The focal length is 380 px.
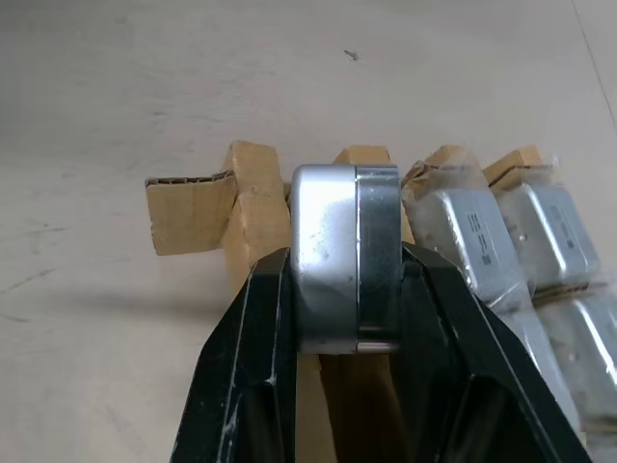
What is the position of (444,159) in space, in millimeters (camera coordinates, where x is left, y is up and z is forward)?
(-55, 27, 149)

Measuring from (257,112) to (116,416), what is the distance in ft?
0.490

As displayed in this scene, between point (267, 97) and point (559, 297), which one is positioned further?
point (267, 97)

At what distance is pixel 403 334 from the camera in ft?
0.252

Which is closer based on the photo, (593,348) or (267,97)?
(593,348)

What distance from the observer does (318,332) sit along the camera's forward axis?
7.8 cm

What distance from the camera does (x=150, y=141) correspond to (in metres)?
0.175

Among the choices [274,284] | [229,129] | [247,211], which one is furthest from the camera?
[229,129]

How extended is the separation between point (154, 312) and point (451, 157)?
12.9 cm

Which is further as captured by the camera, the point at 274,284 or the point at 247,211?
the point at 247,211

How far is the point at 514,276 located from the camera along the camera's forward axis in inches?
5.10

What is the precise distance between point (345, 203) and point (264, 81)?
15.4 cm

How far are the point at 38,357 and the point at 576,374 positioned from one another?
0.191m

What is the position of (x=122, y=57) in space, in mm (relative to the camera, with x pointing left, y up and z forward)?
(91, 85, 189)

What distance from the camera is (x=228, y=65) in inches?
8.15

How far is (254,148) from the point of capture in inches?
5.19

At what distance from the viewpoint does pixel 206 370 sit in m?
0.061

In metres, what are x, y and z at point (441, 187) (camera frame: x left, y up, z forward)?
(-0.049, 0.015, 0.138)

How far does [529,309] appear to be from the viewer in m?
0.130

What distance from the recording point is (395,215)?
0.079 m

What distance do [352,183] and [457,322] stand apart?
0.034 metres

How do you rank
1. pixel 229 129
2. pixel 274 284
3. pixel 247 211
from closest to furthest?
pixel 274 284
pixel 247 211
pixel 229 129

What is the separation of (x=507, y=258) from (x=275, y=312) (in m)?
0.099
